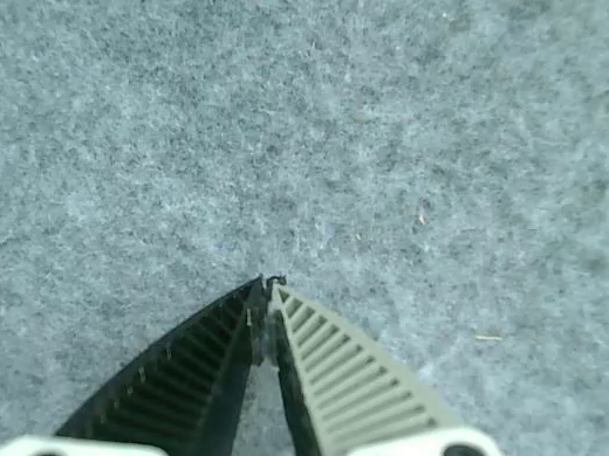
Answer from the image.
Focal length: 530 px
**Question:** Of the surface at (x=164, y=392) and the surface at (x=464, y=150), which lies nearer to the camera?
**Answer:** The surface at (x=164, y=392) is the nearer one.

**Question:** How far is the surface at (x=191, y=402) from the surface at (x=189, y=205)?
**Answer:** Looks like 2.0 inches.

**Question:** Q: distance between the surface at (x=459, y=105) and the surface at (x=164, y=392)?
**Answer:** That's roughly 3.4 inches.

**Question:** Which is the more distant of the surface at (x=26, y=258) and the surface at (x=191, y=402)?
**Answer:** Farther: the surface at (x=26, y=258)

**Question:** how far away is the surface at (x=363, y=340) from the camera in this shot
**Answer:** About 3.9 inches from the camera.

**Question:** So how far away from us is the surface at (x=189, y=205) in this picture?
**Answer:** Estimated at 5.0 inches.

